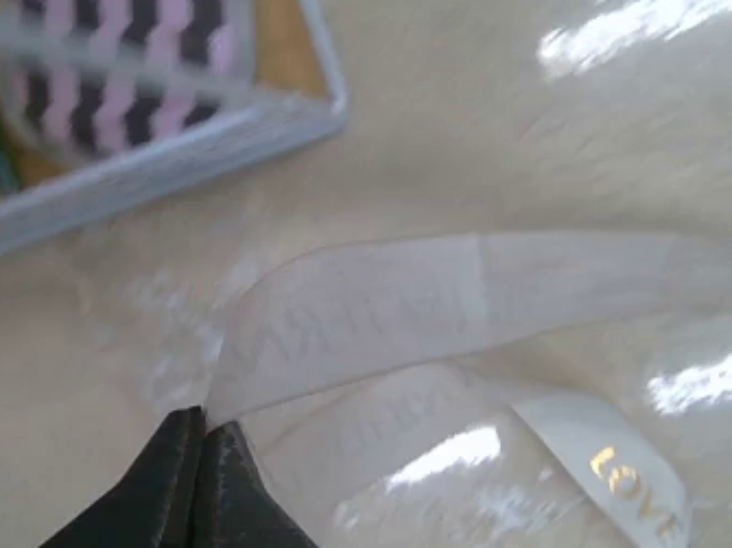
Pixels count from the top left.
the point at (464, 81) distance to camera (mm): 280
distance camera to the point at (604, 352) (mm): 285
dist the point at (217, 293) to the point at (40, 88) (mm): 92
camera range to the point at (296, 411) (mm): 300
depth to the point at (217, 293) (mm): 298
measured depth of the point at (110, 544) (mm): 84
